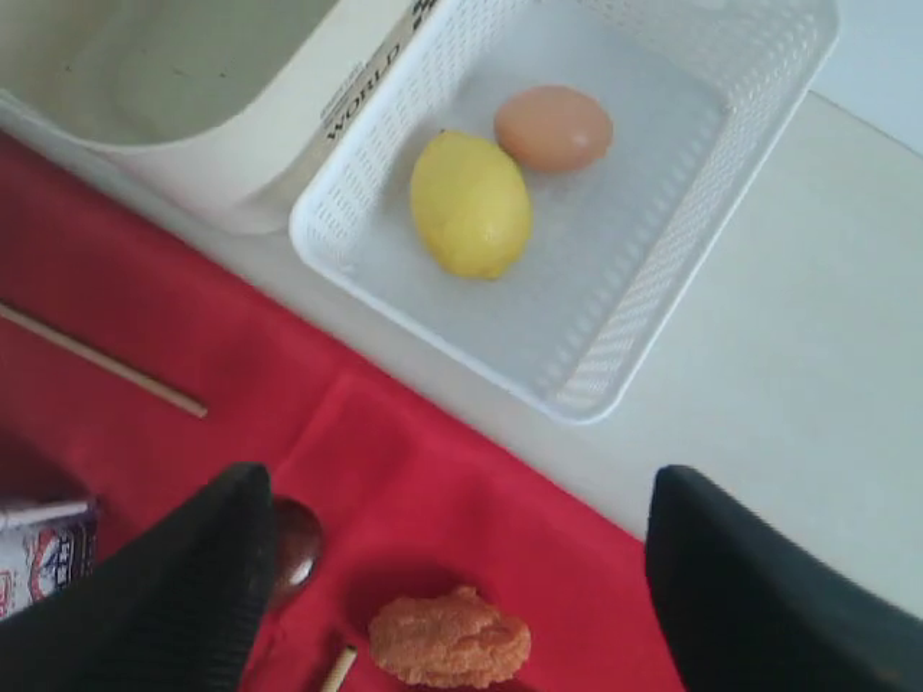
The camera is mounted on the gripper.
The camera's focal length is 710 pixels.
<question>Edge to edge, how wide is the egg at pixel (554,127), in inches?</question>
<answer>Approx. 2.2in</answer>
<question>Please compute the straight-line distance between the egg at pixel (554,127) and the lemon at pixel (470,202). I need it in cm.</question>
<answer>Approx. 5.9cm</answer>
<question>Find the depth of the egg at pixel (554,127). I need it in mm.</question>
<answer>Approx. 335mm</answer>
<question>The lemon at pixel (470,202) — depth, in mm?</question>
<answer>Approx. 314mm</answer>
